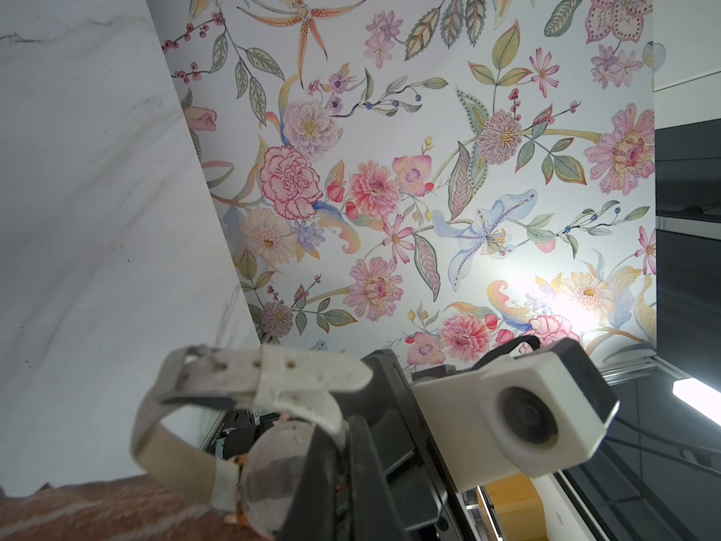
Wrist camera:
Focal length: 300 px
Estimate how far from the lens the spot at (445, 337) is. Give it in centimeters.
76.6 centimeters

Compute the norm of the vector from the spot at (524, 236) to the spot at (156, 254). Give it in centimeters.
72.2 centimeters

The spot at (79, 157) is how far from the camera? Give it in centimeters.
32.5 centimeters

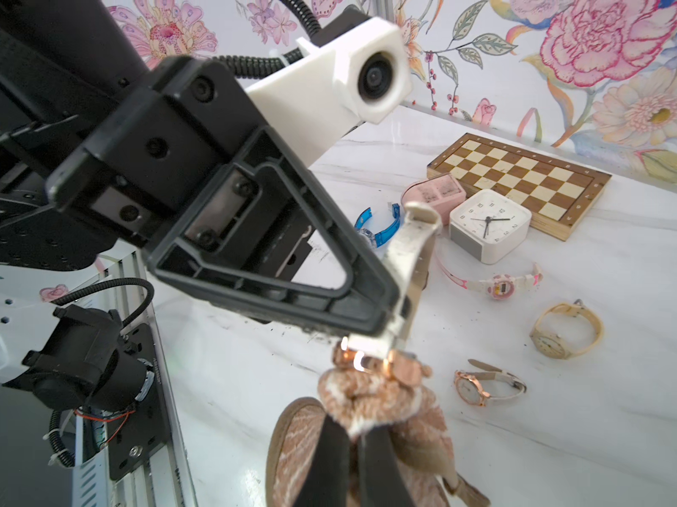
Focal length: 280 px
Estimate how far from the lens the pink clock at (435, 193) is. Give it in centimeters.
43.1 centimeters

Compute the norm of the vector from the white alarm clock at (488, 223) to the pink clock at (435, 193). Give it in centimeters.
8.7 centimeters

The white alarm clock at (488, 223) is how far from the camera? Give it in centimeters.
39.5 centimeters

